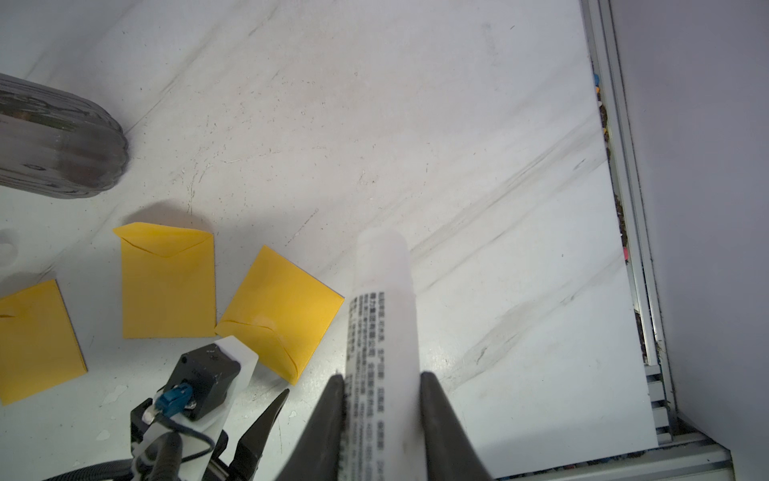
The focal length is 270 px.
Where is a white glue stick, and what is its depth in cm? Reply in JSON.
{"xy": [383, 435], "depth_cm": 6.9}
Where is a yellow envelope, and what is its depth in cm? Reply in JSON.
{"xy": [281, 311], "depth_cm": 31.1}
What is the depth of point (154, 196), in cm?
31.3
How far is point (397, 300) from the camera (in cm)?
9.1
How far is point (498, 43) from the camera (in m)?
0.304
